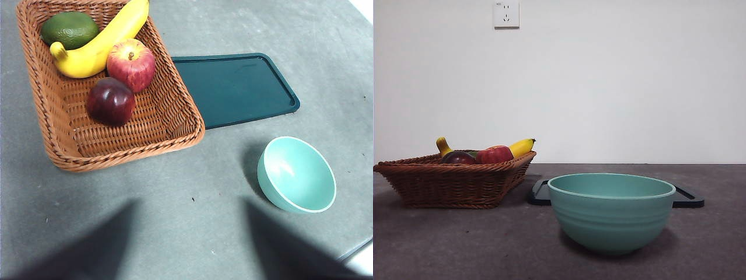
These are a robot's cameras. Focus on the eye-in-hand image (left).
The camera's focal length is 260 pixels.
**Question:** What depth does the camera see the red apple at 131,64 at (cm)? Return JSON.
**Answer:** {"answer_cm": 37}

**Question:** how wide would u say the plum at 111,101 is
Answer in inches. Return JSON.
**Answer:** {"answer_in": 2}

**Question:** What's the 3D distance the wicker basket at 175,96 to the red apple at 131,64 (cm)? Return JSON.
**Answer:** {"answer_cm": 8}

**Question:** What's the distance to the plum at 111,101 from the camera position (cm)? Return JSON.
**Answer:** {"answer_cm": 33}

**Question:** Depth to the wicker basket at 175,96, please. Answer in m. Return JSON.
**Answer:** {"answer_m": 0.40}

